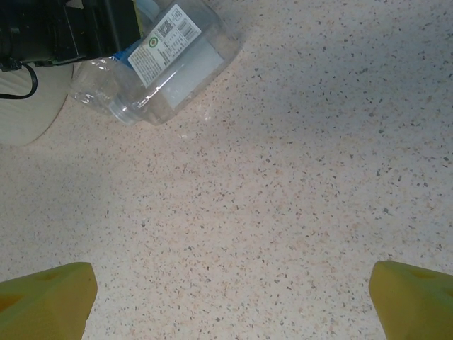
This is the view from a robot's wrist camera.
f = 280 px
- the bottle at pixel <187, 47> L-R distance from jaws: left 1.7 inches
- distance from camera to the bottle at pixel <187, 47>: 11.3 inches
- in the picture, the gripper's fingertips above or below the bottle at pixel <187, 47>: below
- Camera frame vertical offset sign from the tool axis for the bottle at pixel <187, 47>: up
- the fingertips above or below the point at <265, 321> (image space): above
